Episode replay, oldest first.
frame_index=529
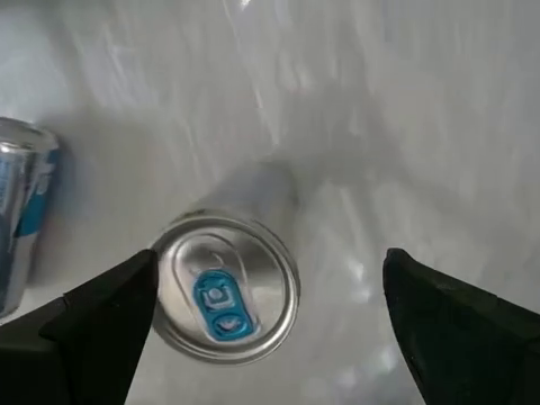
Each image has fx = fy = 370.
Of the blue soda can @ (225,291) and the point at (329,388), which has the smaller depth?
The blue soda can @ (225,291).
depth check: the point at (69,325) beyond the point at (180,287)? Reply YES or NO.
NO.
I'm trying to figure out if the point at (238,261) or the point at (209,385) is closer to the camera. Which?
The point at (238,261).
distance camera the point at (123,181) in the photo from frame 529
About 9.8 in.
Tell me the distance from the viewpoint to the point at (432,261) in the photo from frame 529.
About 9.8 in.
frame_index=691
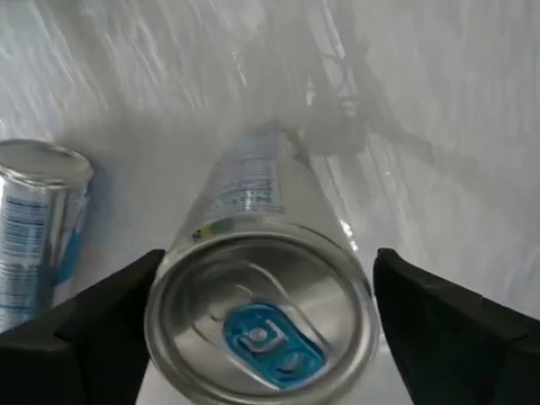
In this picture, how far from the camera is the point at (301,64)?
About 7.4 in.
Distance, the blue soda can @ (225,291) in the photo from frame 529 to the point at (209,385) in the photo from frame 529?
About 7.9 in.
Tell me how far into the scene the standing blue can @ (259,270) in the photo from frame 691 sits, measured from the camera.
About 3.2 in.
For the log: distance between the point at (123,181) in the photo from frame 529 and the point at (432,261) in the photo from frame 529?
About 8.5 in.
